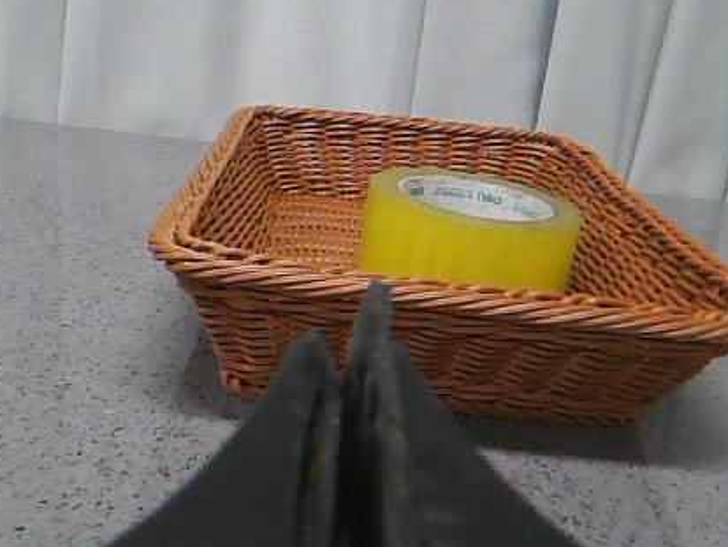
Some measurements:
### Looking at this photo, what's the depth of pixel column 544, row 368?
338 mm.

### Looking at this photo, what's the depth of the tape at column 468, row 227?
398 mm.

### Looking at this photo, what's the depth of pixel column 582, row 173?
552 mm.

### Looking at this photo, what's the depth of pixel column 670, row 294?
396 mm.

### Looking at this photo, what's the depth of pixel column 428, row 389?
102 mm.

### Looking at this photo, what's the depth of pixel column 723, row 519?
318 mm.

### Estimate how far pixel column 660, row 475 lies from the tape at column 468, row 227 in the physical scene.
131 mm.

